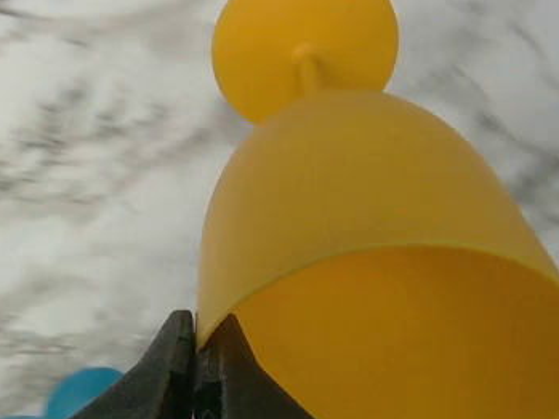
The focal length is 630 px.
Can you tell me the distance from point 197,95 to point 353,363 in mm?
253

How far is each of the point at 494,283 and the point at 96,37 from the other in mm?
314

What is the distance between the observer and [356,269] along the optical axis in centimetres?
18.5

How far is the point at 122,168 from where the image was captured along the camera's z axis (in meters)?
0.39

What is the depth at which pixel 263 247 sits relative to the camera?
12.1 cm

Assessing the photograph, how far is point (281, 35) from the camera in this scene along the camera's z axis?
25.5cm

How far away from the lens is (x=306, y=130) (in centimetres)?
14.8

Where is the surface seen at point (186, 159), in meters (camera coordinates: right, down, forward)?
(-0.057, -0.031, 0.387)

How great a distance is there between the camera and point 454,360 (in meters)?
0.16

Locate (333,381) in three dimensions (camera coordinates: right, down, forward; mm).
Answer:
(15, 47, 172)

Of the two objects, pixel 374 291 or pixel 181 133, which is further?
pixel 181 133

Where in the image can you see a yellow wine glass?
[372,227]

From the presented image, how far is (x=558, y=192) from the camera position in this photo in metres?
0.38

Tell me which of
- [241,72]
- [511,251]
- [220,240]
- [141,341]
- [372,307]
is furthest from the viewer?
[141,341]

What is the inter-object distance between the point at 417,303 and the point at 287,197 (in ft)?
0.22

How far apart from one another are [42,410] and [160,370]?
32.3 centimetres

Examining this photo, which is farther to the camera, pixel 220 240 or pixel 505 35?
pixel 505 35

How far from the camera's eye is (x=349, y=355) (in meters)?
0.18
